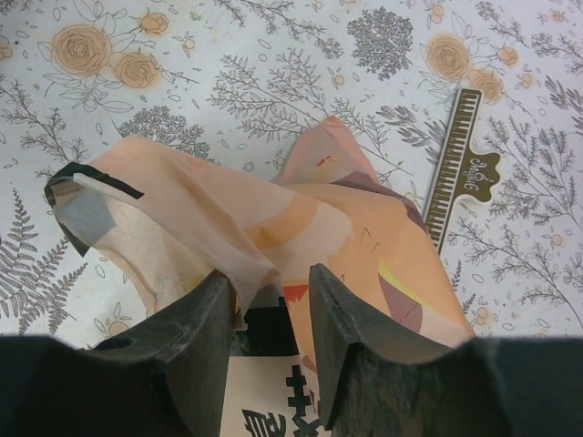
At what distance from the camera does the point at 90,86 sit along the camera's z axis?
271mm

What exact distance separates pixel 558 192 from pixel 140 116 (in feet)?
1.128

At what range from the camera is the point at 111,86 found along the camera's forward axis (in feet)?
0.900

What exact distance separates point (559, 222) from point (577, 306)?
70mm

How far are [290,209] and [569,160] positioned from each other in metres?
0.299

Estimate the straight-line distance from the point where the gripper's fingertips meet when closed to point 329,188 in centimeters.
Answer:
9.8

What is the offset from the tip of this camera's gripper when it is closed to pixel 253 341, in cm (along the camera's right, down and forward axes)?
(-0.7, 2.7, 0.0)

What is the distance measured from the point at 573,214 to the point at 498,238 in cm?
7.7

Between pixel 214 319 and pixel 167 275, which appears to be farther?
pixel 167 275

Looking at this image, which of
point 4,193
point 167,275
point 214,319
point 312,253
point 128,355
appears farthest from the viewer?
point 4,193

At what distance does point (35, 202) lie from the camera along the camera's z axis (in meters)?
0.253

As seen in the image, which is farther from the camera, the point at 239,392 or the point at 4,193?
the point at 4,193

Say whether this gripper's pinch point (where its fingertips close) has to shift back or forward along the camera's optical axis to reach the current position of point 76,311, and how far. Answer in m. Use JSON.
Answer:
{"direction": "forward", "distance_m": 0.101}

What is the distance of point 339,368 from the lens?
8.1cm

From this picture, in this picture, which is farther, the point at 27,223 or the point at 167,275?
the point at 27,223

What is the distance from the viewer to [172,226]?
0.134 metres

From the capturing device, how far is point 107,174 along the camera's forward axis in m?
0.135

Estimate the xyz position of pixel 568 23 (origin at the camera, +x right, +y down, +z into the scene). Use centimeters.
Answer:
(25.2, -17.8, 36.8)

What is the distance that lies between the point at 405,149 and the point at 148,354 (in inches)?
11.29

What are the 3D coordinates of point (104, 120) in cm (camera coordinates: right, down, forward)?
(-13.1, -6.9, 27.0)

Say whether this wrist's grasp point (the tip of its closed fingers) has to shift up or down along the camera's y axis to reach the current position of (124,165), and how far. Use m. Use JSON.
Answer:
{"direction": "up", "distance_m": 0.040}

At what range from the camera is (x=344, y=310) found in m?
0.095

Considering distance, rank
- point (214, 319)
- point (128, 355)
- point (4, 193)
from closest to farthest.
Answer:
point (128, 355)
point (214, 319)
point (4, 193)

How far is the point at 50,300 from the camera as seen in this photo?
0.248 m

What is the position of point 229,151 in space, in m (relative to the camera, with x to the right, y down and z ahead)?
(-0.046, -0.049, 0.286)

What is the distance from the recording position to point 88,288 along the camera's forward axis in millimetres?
254

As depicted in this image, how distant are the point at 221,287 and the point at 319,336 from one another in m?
0.032
